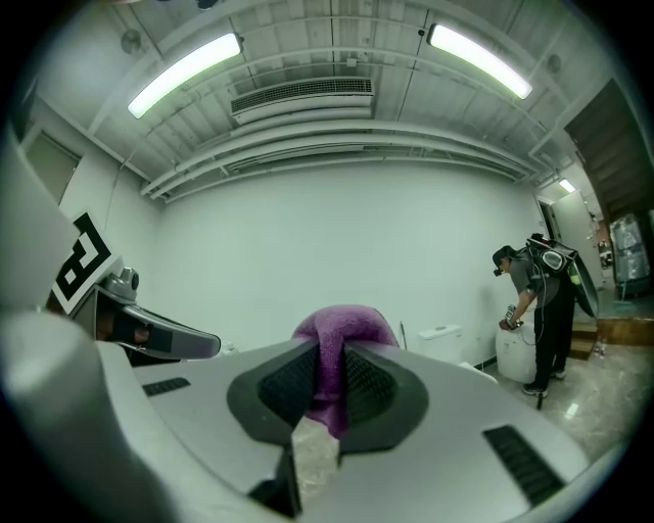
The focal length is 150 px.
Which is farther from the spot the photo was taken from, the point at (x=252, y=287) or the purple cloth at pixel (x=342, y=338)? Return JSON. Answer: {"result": "point at (x=252, y=287)"}
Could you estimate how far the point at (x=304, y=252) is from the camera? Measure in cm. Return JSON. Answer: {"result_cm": 152.2}
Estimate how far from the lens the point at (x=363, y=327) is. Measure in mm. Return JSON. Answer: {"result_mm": 106}
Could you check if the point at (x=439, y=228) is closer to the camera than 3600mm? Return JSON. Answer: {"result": true}
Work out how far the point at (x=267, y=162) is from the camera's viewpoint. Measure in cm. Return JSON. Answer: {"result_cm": 168.9}
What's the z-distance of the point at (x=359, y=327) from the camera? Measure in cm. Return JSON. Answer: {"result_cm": 10.6}
